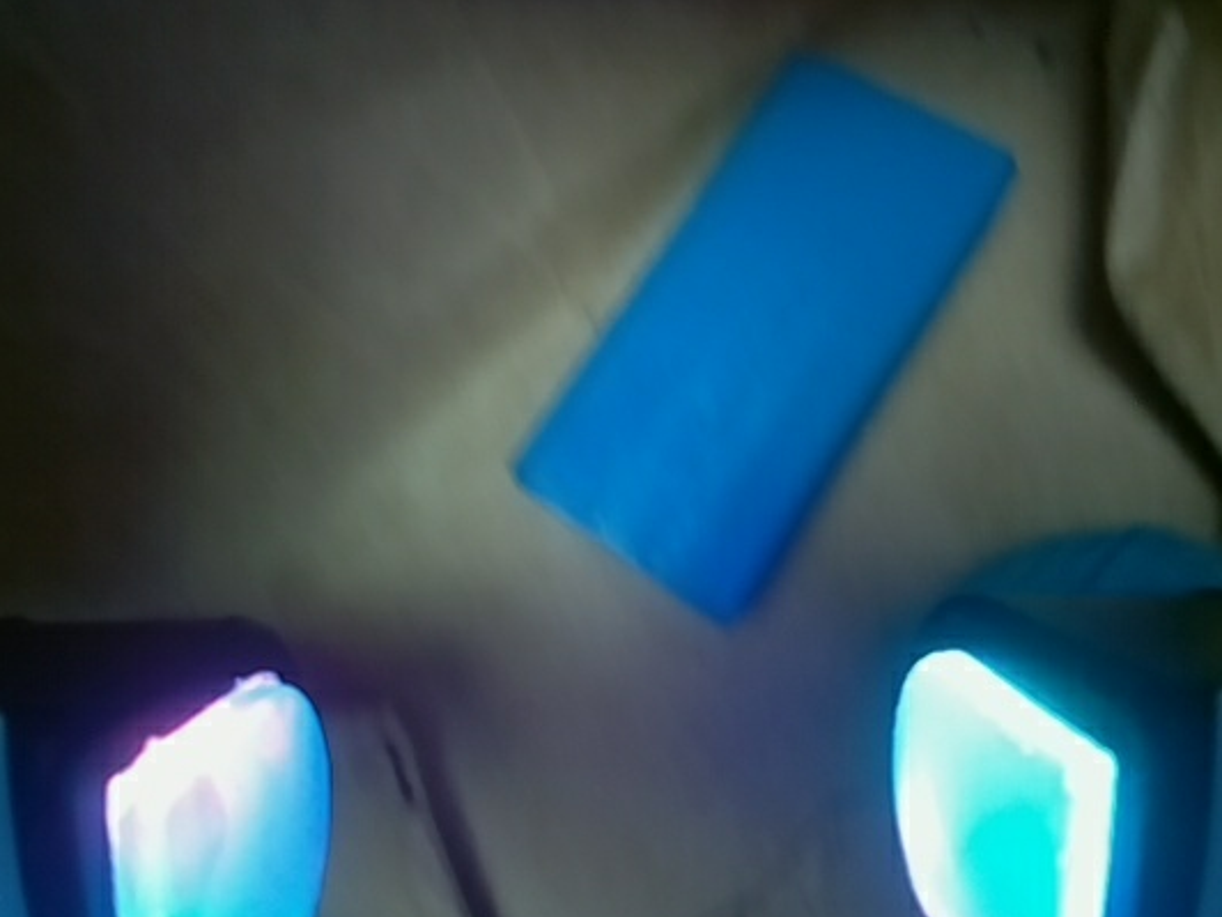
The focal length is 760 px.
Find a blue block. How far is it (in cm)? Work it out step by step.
Location: (720, 401)
Edge pixels: (621, 555), (904, 101)
Apparent span = √((904 - 621)² + (555 - 101)²) = 535 px
Physical span ≈ 6.2 cm
Depth = focal length · physical span / apparent span = 760 · 6.2 / 535 = 8.8 cm
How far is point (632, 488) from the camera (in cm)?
8.5
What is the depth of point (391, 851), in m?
0.093
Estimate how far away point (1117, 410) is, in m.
0.091
